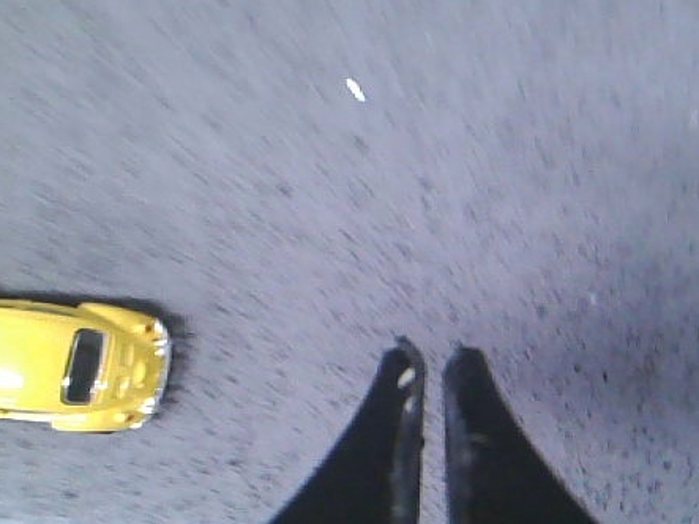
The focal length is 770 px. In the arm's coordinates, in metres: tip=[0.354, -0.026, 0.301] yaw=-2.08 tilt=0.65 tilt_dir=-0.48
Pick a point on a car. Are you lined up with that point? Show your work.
Car: at (82, 368)
Spot straight below the gripper: (447, 420)
Error right in the image: about -0.129 m
Error up in the image: about 0.022 m
Image right, in the arm's axes = (cos(yaw), sin(yaw)) = (cos(-2.08), sin(-2.08)) = (-0.487, -0.873)
Image up, in the arm's axes = (-sin(yaw), cos(yaw)) = (0.873, -0.487)
Move = error right * image right + error up * image up = -0.129 * (-0.487, -0.873) + 0.022 * (0.873, -0.487) = (0.082, 0.102) m
New position = tip + move = (0.354, -0.026) + (0.082, 0.102) = (0.436, 0.076) m
Distance to move = sqrt(0.082^2 + 0.102^2) = 0.131 m
Lined up (within 0.02 m)? 0.131 >= 0.02, so no
